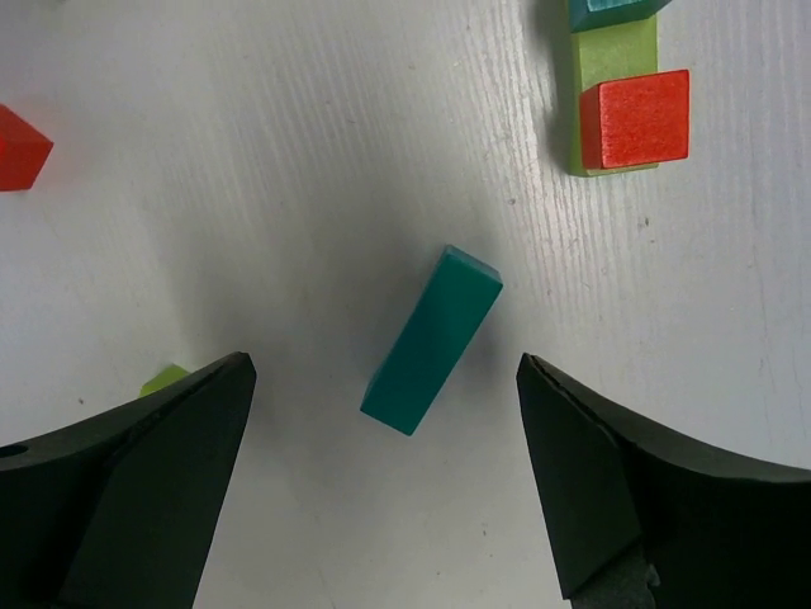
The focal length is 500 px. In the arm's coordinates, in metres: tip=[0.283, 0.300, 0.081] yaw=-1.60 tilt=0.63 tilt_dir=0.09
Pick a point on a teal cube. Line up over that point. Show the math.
Teal cube: pixel (603, 18)
Going straight down, the gripper lands at: (404, 308)
Error right in the image ≈ 0.061 m
Error up in the image ≈ 0.102 m
Image right, in the arm's axes = (cos(yaw), sin(yaw)) = (cos(-1.60), sin(-1.60)) = (-0.029, -1.000)
Image up, in the arm's axes = (-sin(yaw), cos(yaw)) = (1.000, -0.029)
Move = error right * image right + error up * image up = 0.061 * (-0.029, -1.000) + 0.102 * (1.000, -0.029) = (0.100, -0.064) m
New position = tip + move = (0.283, 0.300) + (0.100, -0.064) = (0.383, 0.236) m
Distance to move = sqrt(0.100^2 + (-0.064)^2) = 0.119 m
Already lined up (within 0.02 m)? 0.119 >= 0.02, so no
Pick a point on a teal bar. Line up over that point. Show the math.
Teal bar: pixel (463, 288)
Going straight down, the gripper lands at: (404, 308)
Error right in the image ≈ 0.024 m
Error up in the image ≈ 0.015 m
Image right, in the arm's axes = (cos(yaw), sin(yaw)) = (cos(-1.60), sin(-1.60)) = (-0.029, -1.000)
Image up, in the arm's axes = (-sin(yaw), cos(yaw)) = (1.000, -0.029)
Move = error right * image right + error up * image up = 0.024 * (-0.029, -1.000) + 0.015 * (1.000, -0.029) = (0.014, -0.024) m
New position = tip + move = (0.283, 0.300) + (0.014, -0.024) = (0.297, 0.276) m
Distance to move = sqrt(0.014^2 + (-0.024)^2) = 0.028 m
Already lined up (within 0.02 m)? 0.028 >= 0.02, so no
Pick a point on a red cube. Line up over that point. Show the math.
Red cube: pixel (635, 119)
Going straight down, the gripper lands at: (404, 308)
Error right in the image ≈ 0.070 m
Error up in the image ≈ 0.072 m
Image right, in the arm's axes = (cos(yaw), sin(yaw)) = (cos(-1.60), sin(-1.60)) = (-0.029, -1.000)
Image up, in the arm's axes = (-sin(yaw), cos(yaw)) = (1.000, -0.029)
Move = error right * image right + error up * image up = 0.070 * (-0.029, -1.000) + 0.072 * (1.000, -0.029) = (0.070, -0.072) m
New position = tip + move = (0.283, 0.300) + (0.070, -0.072) = (0.353, 0.228) m
Distance to move = sqrt(0.070^2 + (-0.072)^2) = 0.100 m
Already lined up (within 0.02 m)? 0.100 >= 0.02, so no
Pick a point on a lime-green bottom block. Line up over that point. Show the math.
Lime-green bottom block: pixel (617, 51)
Going straight down, the gripper lands at: (404, 308)
Error right in the image ≈ 0.070 m
Error up in the image ≈ 0.095 m
Image right, in the arm's axes = (cos(yaw), sin(yaw)) = (cos(-1.60), sin(-1.60)) = (-0.029, -1.000)
Image up, in the arm's axes = (-sin(yaw), cos(yaw)) = (1.000, -0.029)
Move = error right * image right + error up * image up = 0.070 * (-0.029, -1.000) + 0.095 * (1.000, -0.029) = (0.093, -0.073) m
New position = tip + move = (0.283, 0.300) + (0.093, -0.073) = (0.376, 0.227) m
Distance to move = sqrt(0.093^2 + (-0.073)^2) = 0.118 m
Already lined up (within 0.02 m)? 0.118 >= 0.02, so no
